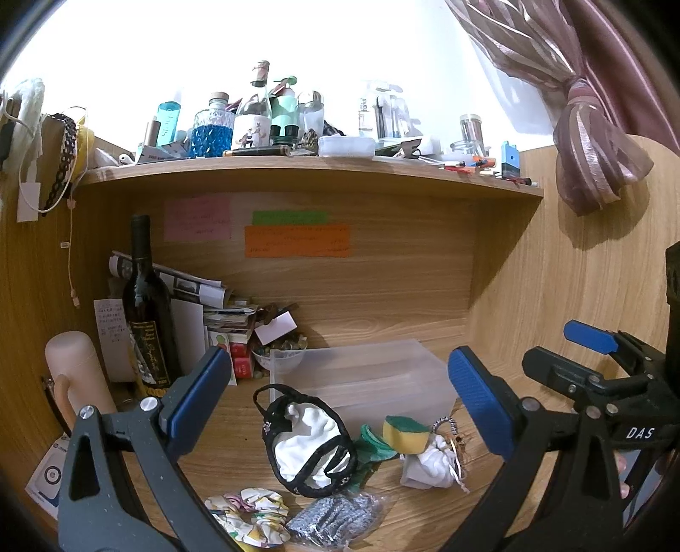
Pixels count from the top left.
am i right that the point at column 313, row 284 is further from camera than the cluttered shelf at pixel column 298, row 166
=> Yep
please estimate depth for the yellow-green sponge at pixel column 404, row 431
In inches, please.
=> 8.6 inches
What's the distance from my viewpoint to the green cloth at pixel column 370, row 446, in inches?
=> 9.3 inches
